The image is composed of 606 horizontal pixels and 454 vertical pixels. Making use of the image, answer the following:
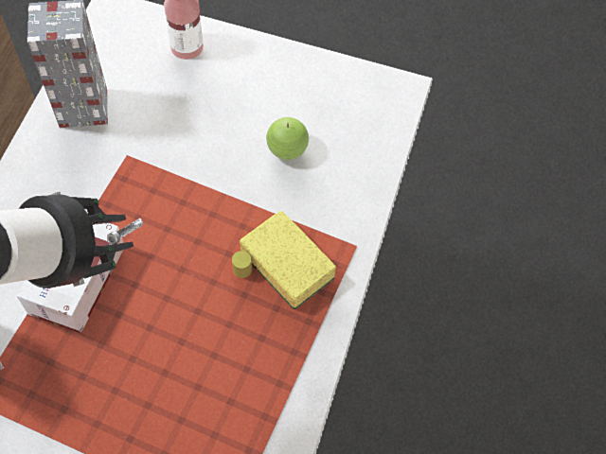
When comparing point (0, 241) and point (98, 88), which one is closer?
point (0, 241)

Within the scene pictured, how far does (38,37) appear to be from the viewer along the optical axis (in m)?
1.120

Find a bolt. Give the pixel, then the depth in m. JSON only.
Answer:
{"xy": [116, 235], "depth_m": 0.885}

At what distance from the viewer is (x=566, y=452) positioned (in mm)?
1940

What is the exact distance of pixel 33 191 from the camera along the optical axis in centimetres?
123.4

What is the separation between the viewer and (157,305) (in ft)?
3.798

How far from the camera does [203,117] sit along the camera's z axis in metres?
1.299

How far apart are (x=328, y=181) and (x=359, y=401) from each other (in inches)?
33.70

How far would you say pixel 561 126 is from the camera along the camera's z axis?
233.8 centimetres

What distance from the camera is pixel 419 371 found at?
6.615 ft

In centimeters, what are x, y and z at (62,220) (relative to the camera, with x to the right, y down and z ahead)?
(-21.2, -0.5, 79.4)

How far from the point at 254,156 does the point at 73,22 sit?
303 millimetres

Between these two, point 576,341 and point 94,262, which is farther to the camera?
point 576,341

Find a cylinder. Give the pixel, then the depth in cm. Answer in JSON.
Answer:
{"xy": [241, 264], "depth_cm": 115.5}

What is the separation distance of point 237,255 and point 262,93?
28.5 cm

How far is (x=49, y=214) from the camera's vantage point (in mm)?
802

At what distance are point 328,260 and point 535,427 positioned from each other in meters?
1.015

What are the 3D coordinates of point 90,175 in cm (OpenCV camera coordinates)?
(-29.4, -7.1, 124.8)

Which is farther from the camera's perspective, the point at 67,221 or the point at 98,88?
the point at 98,88
